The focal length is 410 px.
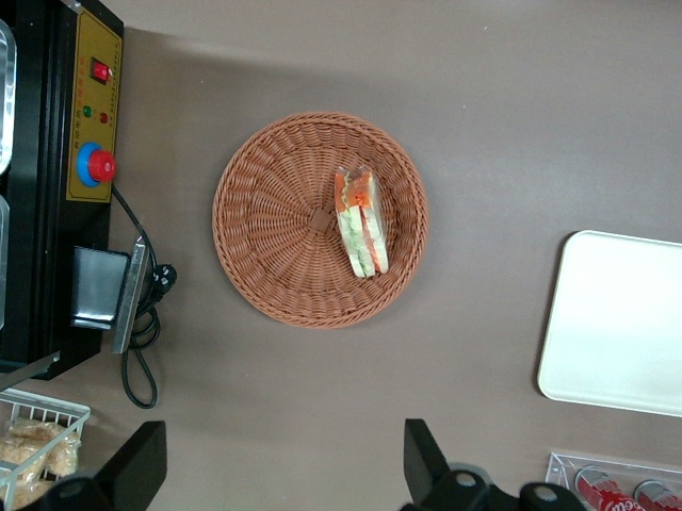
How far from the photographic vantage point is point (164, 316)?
0.63 metres

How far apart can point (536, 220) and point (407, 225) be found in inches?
7.89

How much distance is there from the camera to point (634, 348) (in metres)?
0.63

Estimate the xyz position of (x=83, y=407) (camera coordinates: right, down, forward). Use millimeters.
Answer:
(-403, 227, 636)

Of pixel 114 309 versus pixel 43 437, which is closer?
pixel 114 309

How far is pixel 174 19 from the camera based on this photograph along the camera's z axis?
58.4cm

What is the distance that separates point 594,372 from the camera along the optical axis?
633mm

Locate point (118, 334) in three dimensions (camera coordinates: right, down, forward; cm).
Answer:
(-29.6, 9.8, 54.1)

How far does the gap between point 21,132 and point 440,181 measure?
20.46 inches

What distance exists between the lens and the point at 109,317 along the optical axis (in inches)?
21.77

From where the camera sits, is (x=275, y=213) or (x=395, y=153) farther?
(x=275, y=213)

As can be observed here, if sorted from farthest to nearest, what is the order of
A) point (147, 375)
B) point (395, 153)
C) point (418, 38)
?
point (147, 375), point (418, 38), point (395, 153)

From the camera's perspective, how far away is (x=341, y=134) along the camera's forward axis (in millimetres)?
564

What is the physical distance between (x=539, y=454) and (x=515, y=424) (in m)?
0.06

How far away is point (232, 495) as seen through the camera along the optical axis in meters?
0.66

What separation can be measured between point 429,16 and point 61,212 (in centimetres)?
55.3

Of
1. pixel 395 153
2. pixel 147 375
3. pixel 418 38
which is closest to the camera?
pixel 395 153

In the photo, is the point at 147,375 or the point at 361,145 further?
the point at 147,375

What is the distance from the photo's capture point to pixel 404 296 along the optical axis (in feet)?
2.05

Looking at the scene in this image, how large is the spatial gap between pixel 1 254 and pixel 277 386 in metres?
0.39

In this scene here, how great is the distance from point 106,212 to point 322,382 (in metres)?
0.41

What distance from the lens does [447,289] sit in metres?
0.62

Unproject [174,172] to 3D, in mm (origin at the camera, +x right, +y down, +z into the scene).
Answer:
(-249, -129, 605)
